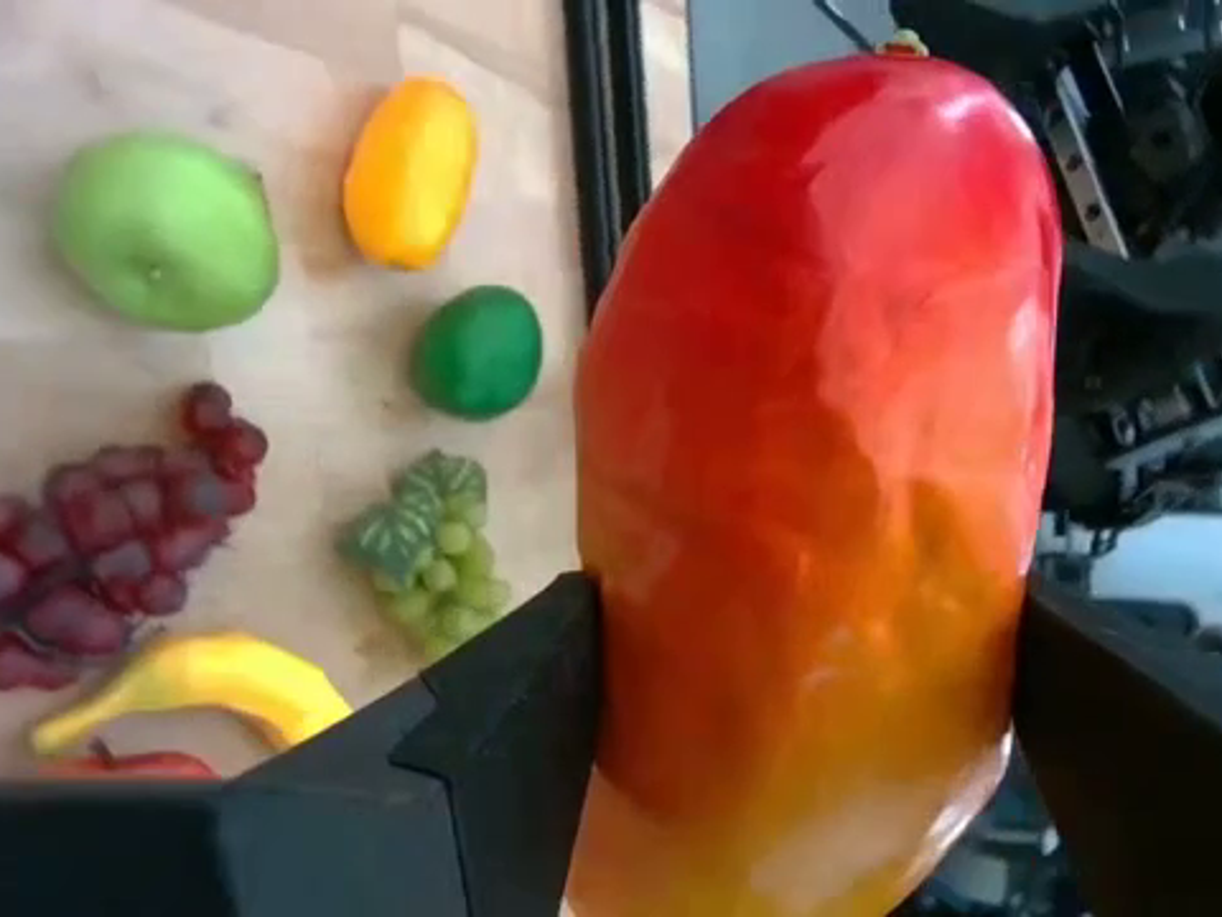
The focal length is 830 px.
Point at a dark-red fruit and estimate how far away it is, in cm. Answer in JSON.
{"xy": [11, 666], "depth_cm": 27.7}
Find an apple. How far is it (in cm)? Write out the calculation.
Position in the image: (164, 227)
Edges: (166, 133), (166, 327)
Size in the image = 327 - 133 = 194 px
True size ≈ 7.0 cm
Depth = focal length · true size / size in the image = 830 · 7.0 / 194 = 29.9 cm
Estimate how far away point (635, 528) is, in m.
0.09
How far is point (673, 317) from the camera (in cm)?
9.1
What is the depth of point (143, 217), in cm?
28.8
